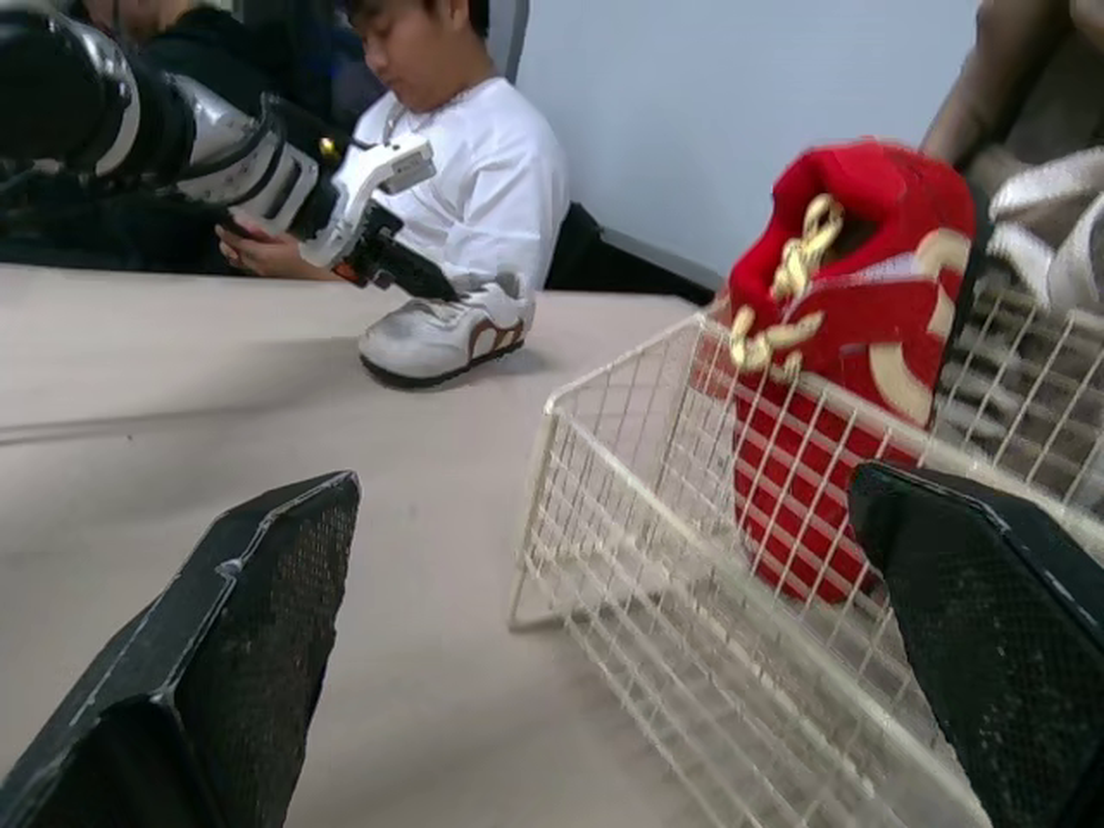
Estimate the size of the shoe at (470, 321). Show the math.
Physical size ≈ 14.1 cm
Opposite edges: (368, 366), (531, 296)
Size in the image = √((531 - 368)² + (366 - 296)²) = 177 px
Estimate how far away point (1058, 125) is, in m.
0.234
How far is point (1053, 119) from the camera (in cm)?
23.4
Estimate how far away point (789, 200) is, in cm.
22.3
